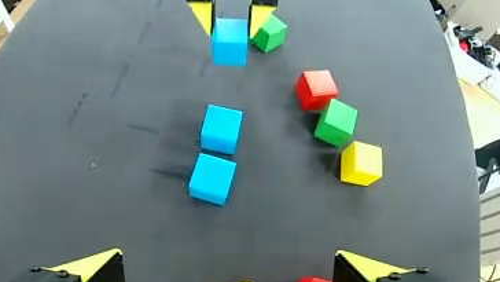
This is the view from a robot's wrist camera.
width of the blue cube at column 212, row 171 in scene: 30 millimeters
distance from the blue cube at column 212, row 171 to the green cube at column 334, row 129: 120 millimeters
